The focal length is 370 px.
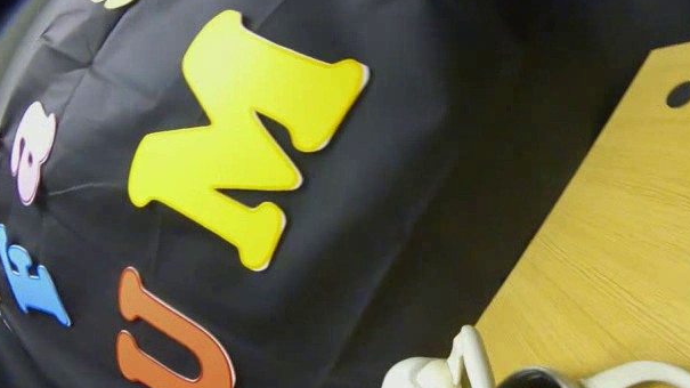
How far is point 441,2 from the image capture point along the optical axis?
0.425 m

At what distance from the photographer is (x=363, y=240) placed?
1.590ft

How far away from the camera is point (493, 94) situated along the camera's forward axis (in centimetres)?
43.0

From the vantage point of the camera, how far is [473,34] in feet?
1.389

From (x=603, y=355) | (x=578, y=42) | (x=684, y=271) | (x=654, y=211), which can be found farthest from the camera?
(x=578, y=42)

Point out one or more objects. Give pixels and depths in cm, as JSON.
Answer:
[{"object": "wooden table", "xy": [632, 219], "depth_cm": 29.7}]

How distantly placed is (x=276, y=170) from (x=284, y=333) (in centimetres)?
27.4

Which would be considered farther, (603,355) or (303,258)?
(303,258)

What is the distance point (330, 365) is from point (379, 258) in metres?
0.223

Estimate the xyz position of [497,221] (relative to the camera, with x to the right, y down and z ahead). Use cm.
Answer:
(20.5, 4.1, 45.4)

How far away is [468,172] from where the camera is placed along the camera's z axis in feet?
1.478

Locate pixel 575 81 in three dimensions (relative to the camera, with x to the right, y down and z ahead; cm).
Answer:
(29.6, -19.3, 40.7)

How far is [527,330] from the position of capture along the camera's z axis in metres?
0.370

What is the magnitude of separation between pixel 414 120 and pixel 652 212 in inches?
12.31

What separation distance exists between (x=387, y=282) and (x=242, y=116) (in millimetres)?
335

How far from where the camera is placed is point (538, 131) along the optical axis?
1.402 ft

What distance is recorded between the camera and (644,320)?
0.699ft

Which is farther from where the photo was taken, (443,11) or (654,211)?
(443,11)
